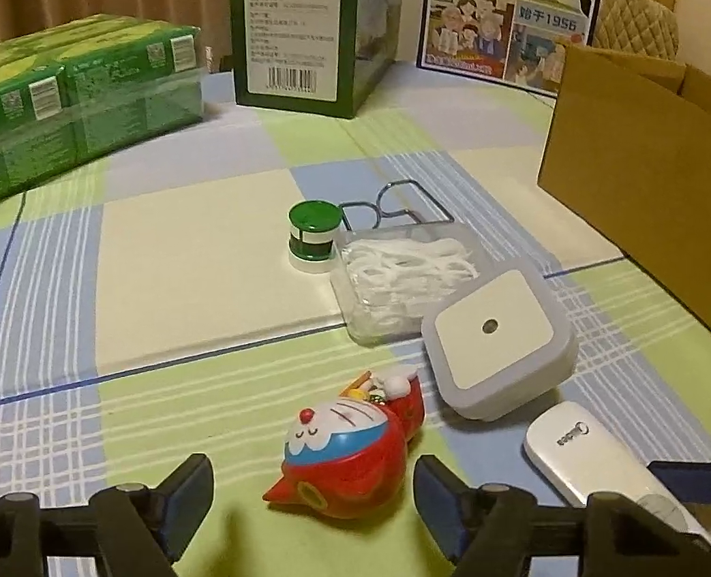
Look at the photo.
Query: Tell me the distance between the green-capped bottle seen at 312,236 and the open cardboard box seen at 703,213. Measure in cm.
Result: 25.2
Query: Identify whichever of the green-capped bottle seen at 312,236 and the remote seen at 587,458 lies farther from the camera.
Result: green-capped bottle
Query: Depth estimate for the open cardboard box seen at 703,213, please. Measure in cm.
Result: 27.3
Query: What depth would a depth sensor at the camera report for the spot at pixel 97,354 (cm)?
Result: 23.4
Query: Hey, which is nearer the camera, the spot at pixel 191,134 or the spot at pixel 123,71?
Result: spot at pixel 123,71
